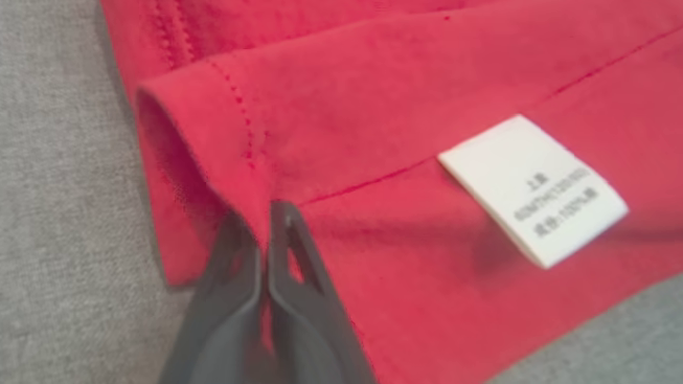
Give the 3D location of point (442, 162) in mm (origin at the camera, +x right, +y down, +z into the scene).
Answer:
(23, -7, 126)

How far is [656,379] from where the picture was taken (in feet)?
0.491

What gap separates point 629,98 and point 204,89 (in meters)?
0.118

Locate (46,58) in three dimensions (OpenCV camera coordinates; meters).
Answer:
(-0.075, -0.034, 0.121)

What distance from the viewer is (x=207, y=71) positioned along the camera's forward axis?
0.320 ft

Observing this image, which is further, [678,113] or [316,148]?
[678,113]

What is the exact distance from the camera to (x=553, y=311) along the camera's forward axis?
0.138 meters

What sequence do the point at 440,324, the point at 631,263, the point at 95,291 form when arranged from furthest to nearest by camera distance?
the point at 631,263 → the point at 440,324 → the point at 95,291

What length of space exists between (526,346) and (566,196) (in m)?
0.039

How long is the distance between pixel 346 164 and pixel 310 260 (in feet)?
0.113

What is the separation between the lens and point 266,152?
0.344 feet

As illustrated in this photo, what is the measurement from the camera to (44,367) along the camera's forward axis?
92mm

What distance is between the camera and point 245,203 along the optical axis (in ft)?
0.303

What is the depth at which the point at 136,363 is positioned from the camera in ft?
0.324

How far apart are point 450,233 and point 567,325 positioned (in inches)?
1.69

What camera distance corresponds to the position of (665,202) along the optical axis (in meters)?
0.142

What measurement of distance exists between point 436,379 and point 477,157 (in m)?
0.051

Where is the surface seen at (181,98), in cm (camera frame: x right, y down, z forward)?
(-3.0, -1.7, 9.2)

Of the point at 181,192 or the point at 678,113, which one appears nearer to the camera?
the point at 181,192

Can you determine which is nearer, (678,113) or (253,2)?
(253,2)

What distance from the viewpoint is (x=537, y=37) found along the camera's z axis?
0.137 metres

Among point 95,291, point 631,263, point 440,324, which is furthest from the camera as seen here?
point 631,263

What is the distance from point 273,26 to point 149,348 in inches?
2.94
